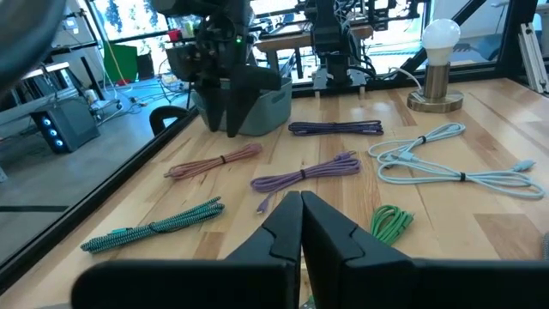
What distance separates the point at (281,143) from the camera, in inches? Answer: Measured from the camera, the point at (281,143) is 19.7 in away.
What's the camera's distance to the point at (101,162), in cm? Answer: The camera is separated from the point at (101,162) by 262.2 cm.
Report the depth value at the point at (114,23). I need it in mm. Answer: The z-distance from the camera to the point at (114,23) is 4281 mm.
